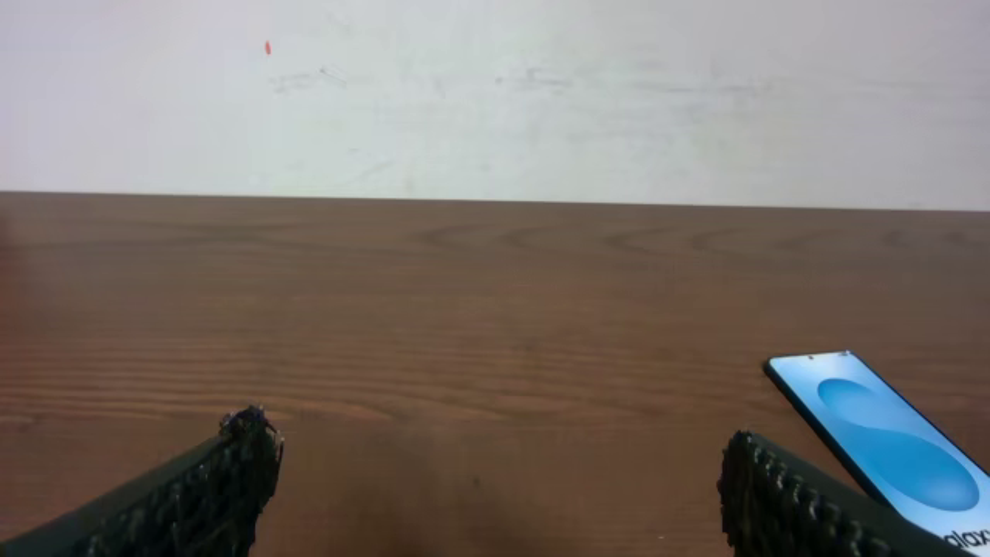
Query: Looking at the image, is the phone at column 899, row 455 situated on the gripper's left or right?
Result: Right, that's it.
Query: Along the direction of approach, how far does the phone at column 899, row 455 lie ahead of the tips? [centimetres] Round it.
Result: Around 15 centimetres forward.
